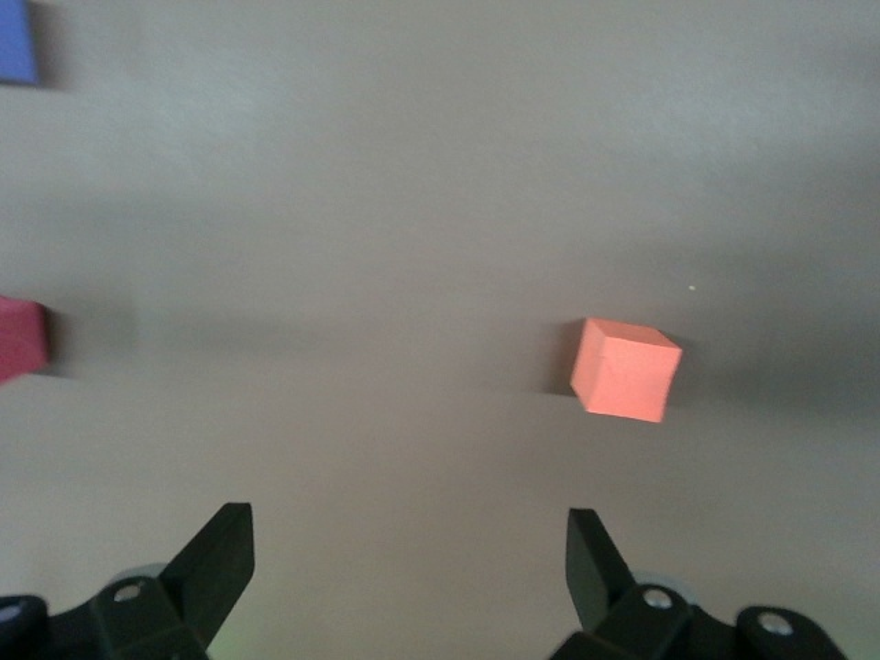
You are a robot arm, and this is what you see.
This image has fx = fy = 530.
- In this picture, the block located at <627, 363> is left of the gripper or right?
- Right
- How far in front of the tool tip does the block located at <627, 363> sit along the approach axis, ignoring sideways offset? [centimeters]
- About 23.7 centimeters
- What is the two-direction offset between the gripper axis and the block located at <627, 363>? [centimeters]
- 14.7 centimeters to the right and 2.1 centimeters up
